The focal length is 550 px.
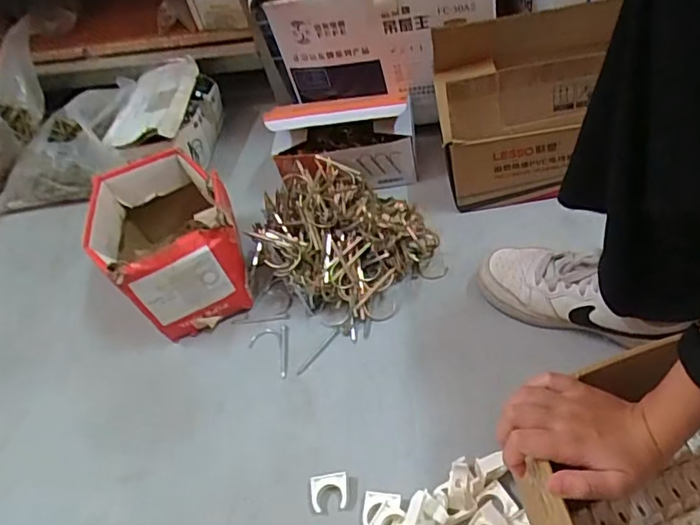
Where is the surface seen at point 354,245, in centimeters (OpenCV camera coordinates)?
(0.8, -2.0, 63.9)

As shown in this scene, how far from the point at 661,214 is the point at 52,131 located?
2.649 ft

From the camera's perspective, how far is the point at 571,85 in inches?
22.30

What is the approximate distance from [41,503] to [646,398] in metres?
0.554

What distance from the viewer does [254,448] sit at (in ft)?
1.871

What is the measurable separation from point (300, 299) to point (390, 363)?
0.133 meters

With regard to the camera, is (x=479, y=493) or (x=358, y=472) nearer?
(x=479, y=493)

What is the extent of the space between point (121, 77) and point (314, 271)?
0.447 m

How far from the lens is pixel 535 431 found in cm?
37.3

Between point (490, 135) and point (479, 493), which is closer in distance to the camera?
point (479, 493)

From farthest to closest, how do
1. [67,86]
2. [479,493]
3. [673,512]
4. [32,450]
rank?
1. [67,86]
2. [32,450]
3. [479,493]
4. [673,512]

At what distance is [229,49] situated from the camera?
84.7 cm

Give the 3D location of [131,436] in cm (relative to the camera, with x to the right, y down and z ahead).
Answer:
(-21.5, 17.5, 59.5)

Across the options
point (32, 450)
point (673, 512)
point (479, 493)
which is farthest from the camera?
point (32, 450)

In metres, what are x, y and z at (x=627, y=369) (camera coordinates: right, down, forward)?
(0.218, 0.084, 0.406)

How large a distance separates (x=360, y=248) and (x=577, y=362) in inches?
10.60

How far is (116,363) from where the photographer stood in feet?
2.161

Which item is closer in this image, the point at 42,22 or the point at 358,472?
the point at 358,472

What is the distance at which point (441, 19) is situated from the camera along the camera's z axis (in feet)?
2.176

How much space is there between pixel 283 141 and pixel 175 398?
330mm

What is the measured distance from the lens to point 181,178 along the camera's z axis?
698 millimetres

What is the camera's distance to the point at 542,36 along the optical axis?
0.654 meters

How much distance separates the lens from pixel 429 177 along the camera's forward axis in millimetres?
768
